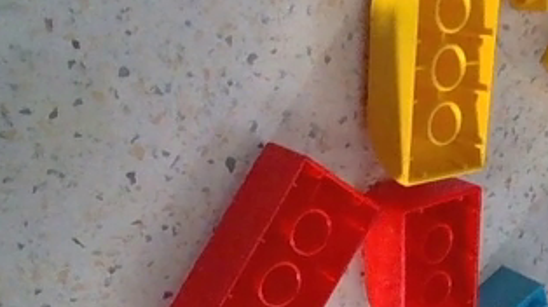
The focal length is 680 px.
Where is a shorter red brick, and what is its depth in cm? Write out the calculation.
Position in the image: (424, 260)
Endpoints: (364, 263), (479, 267)
Apparent size = √((479 - 364)² + (267 - 263)²) = 115 px
Physical size ≈ 3.8 cm
Depth = focal length · physical size / apparent size = 680 · 3.8 / 115 = 22.5 cm
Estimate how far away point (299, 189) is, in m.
0.174
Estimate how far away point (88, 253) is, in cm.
17.1
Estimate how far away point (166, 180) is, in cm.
17.7
